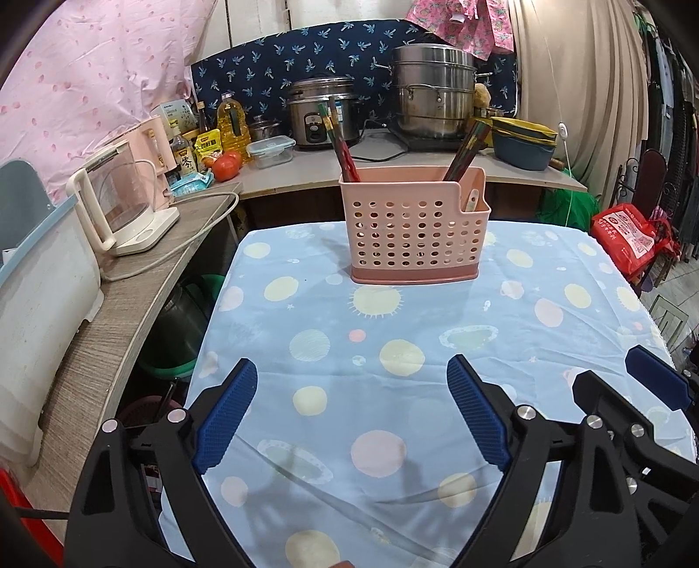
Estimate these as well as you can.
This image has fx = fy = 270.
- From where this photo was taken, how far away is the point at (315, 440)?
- 220 mm
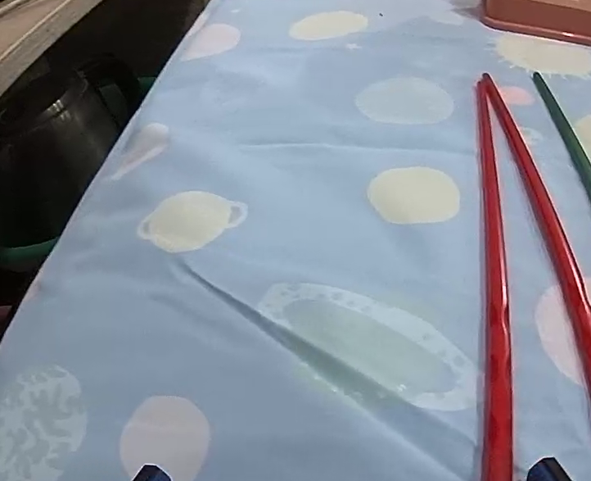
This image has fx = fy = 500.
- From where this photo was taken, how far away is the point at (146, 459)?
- 135 mm
